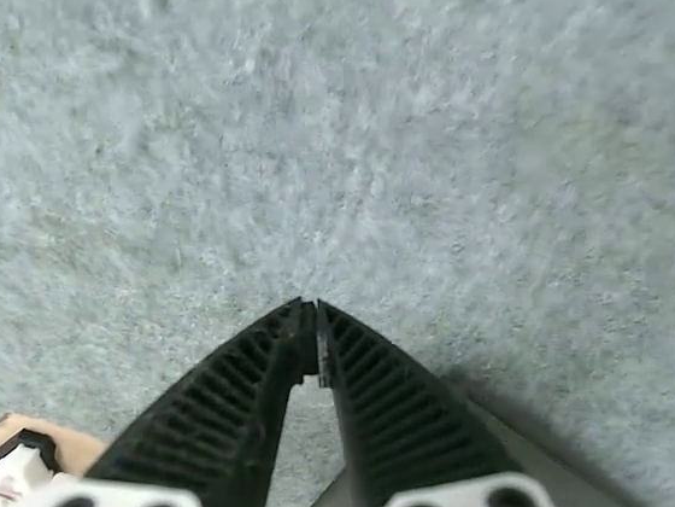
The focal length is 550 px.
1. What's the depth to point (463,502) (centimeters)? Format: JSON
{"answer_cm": 7.6}
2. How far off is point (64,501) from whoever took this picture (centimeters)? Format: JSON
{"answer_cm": 7.6}
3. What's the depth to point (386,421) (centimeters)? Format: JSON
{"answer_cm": 9.5}
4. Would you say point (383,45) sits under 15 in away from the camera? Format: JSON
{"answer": true}
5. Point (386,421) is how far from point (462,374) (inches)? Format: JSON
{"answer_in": 6.2}
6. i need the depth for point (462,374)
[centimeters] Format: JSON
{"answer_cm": 24.4}
